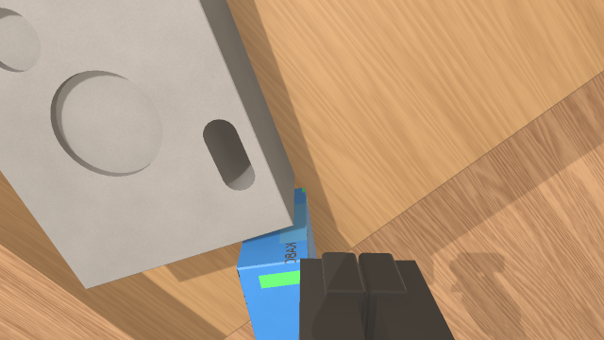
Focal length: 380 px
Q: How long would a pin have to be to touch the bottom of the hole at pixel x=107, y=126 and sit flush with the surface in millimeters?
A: 4 millimeters
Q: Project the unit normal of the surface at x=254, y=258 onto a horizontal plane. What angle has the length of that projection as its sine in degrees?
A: 90 deg
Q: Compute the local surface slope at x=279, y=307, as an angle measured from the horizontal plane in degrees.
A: 0 deg
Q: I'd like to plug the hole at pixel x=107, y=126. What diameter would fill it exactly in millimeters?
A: 49 millimeters
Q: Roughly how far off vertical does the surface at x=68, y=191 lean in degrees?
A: 90 deg
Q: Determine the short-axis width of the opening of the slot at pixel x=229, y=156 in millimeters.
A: 16 millimeters
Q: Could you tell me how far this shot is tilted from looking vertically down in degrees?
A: 23 deg
